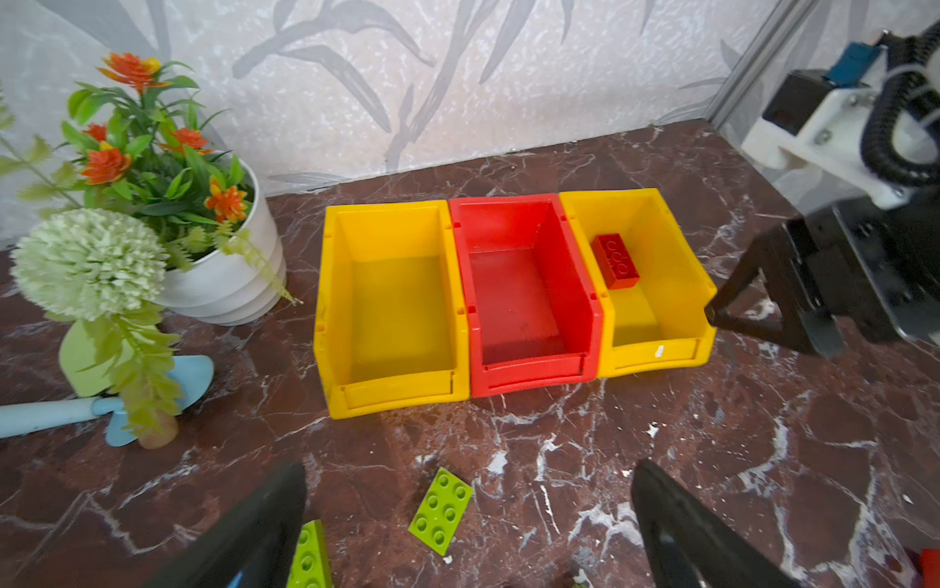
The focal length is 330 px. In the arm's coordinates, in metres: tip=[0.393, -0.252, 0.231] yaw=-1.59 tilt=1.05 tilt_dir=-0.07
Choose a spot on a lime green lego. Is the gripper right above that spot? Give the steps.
Lime green lego: at (448, 495)
Spot straight below the gripper: (445, 509)
Error right in the image ≈ 0.002 m
Error up in the image ≈ 0.009 m
Image right, in the arm's axes = (cos(yaw), sin(yaw)) = (cos(-1.59), sin(-1.59)) = (-0.019, -1.000)
Image up, in the arm's axes = (-sin(yaw), cos(yaw)) = (1.000, -0.019)
Move = error right * image right + error up * image up = 0.002 * (-0.019, -1.000) + 0.009 * (1.000, -0.019) = (0.009, -0.002) m
Target = tip + move = (0.393, -0.252) + (0.009, -0.002) = (0.402, -0.254) m
Length of the move = sqrt(0.009^2 + (-0.002)^2) = 0.009 m
Lined up (within 0.02 m)? 0.009 < 0.02, so yes
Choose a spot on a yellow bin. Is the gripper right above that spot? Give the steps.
Yellow bin: at (389, 337)
Spot straight below the gripper: (445, 509)
Error right in the image ≈ -0.062 m
Error up in the image ≈ 0.143 m
Image right, in the arm's axes = (cos(yaw), sin(yaw)) = (cos(-1.59), sin(-1.59)) = (-0.019, -1.000)
Image up, in the arm's axes = (-sin(yaw), cos(yaw)) = (1.000, -0.019)
Move = error right * image right + error up * image up = -0.062 * (-0.019, -1.000) + 0.143 * (1.000, -0.019) = (0.144, 0.059) m
Target = tip + move = (0.393, -0.252) + (0.144, 0.059) = (0.537, -0.193) m
Length of the move = sqrt(0.144^2 + 0.059^2) = 0.156 m
Lined up (within 0.02 m)? 0.156 >= 0.02, so no
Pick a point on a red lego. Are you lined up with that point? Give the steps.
Red lego: at (615, 262)
Spot straight below the gripper: (445, 509)
Error right in the image ≈ 0.194 m
Error up in the image ≈ 0.231 m
Image right, in the arm's axes = (cos(yaw), sin(yaw)) = (cos(-1.59), sin(-1.59)) = (-0.019, -1.000)
Image up, in the arm's axes = (-sin(yaw), cos(yaw)) = (1.000, -0.019)
Move = error right * image right + error up * image up = 0.194 * (-0.019, -1.000) + 0.231 * (1.000, -0.019) = (0.227, -0.198) m
Target = tip + move = (0.393, -0.252) + (0.227, -0.198) = (0.620, -0.450) m
Length of the move = sqrt(0.227^2 + (-0.198)^2) = 0.301 m
Lined up (within 0.02 m)? 0.301 >= 0.02, so no
